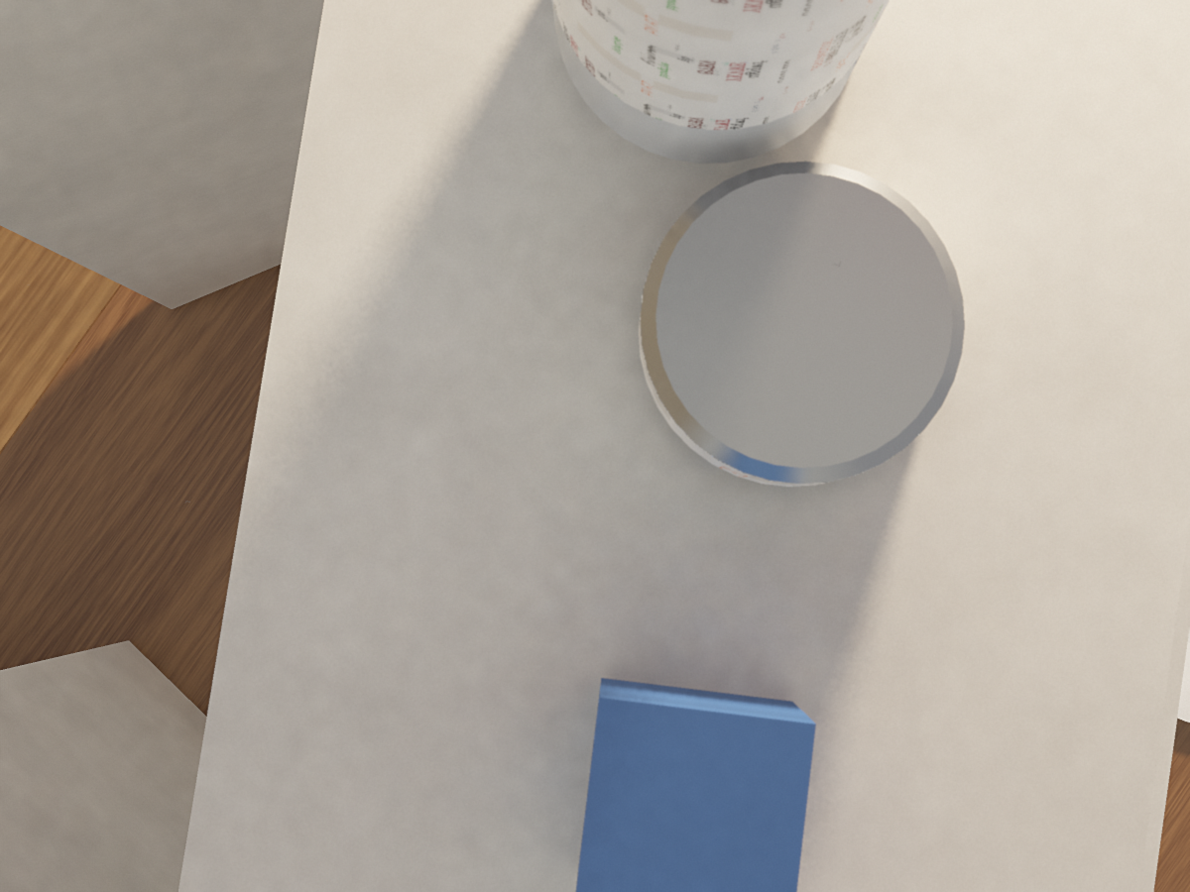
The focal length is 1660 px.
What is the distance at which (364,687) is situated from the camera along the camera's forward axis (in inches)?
18.16

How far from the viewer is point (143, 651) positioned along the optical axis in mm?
1070

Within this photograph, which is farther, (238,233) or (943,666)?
(238,233)

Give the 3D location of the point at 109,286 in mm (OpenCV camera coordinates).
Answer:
(-500, -164, 1705)

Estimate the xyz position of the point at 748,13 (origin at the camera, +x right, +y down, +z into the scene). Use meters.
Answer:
(0.031, -0.086, 0.331)

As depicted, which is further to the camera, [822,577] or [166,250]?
[166,250]

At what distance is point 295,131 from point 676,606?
0.45m

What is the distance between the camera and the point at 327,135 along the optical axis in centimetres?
46.9

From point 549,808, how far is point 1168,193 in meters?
0.24

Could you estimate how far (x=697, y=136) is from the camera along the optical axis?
43.6cm

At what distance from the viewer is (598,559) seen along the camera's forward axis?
0.46 m

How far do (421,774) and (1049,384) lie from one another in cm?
20.6

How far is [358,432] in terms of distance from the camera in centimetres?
46.5

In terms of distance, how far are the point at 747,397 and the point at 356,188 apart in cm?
12.9

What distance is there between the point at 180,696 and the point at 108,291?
760 mm

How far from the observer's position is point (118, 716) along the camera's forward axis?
3.052ft

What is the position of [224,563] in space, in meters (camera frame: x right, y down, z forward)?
(-0.240, 0.076, 1.072)

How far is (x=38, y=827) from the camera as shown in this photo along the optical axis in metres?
0.72

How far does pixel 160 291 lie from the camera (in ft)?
3.35

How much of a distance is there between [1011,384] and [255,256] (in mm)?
664
